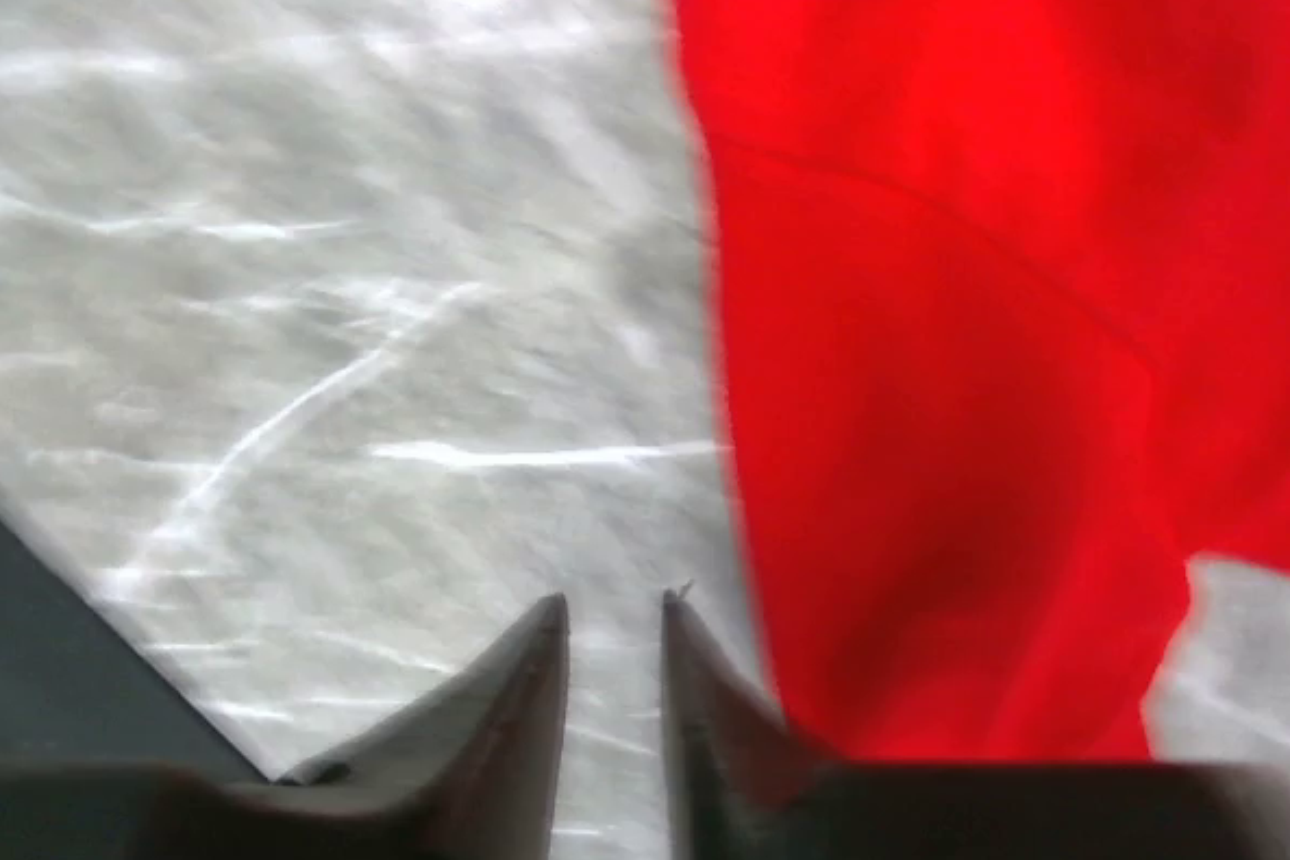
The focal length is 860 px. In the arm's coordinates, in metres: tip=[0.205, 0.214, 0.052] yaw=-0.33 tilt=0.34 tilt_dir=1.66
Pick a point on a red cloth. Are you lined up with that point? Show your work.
Red cloth: at (1019, 220)
Going straight down, the gripper lands at: (647, 495)
Error right in the image ≈ 0.063 m
Error up in the image ≈ 0.061 m
Image right, in the arm's axes = (cos(yaw), sin(yaw)) = (cos(-0.33), sin(-0.33)) = (0.946, -0.324)
Image up, in the arm's axes = (-sin(yaw), cos(yaw)) = (0.324, 0.946)
Move = error right × image right + error up × image up = 0.063 × (0.946, -0.324) + 0.061 × (0.324, 0.946) = (0.079, 0.037) m
New position = tip + move = (0.205, 0.214) + (0.079, 0.037) = (0.284, 0.251) m
Distance to move = √(0.079² + 0.037²) = 0.087 m
Lined up (within 0.02 m)? 0.087 ≥ 0.02, so no
